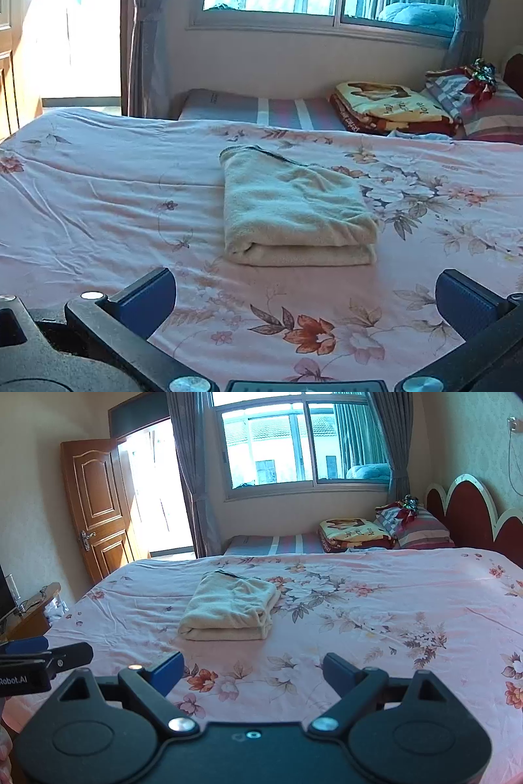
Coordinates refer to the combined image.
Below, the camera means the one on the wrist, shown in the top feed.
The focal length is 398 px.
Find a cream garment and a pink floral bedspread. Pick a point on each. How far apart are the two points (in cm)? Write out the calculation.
Cream garment: pixel (293, 212), depth ~ 53.9 cm
Pink floral bedspread: pixel (68, 203), depth ~ 55.6 cm
Gap across the image ~ 36.6 cm
Depth gap = 55.6 - 53.9 = 1.7 cm
Distance = sqrt(gap across the image**2 + depth gap**2) = sqrt(36.6**2 + 1.7**2) = 36.6 cm
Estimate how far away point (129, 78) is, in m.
2.108
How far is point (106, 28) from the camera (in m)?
3.078
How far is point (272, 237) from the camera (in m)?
0.501
